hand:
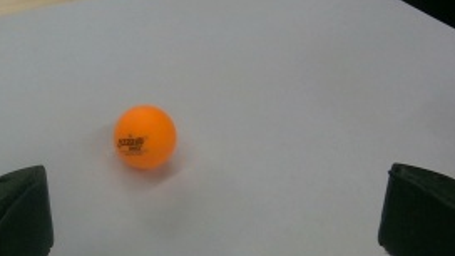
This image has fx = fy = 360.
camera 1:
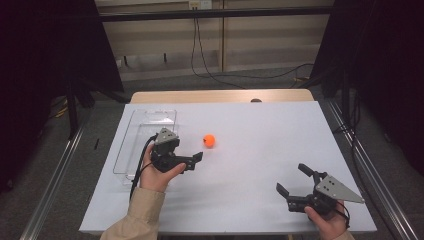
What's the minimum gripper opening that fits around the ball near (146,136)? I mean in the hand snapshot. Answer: 3.8 centimetres.
